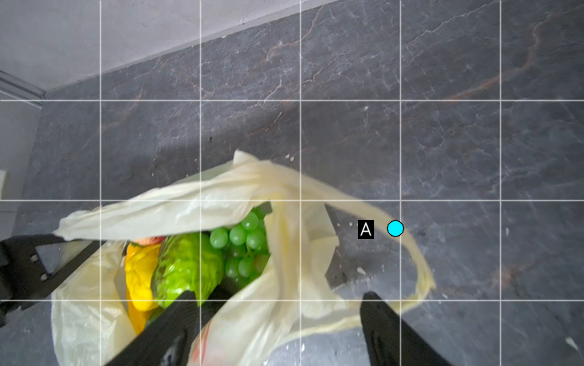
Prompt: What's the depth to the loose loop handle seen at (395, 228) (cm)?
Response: ~21.8 cm

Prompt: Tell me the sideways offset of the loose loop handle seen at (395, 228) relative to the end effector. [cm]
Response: right by 12.6 cm

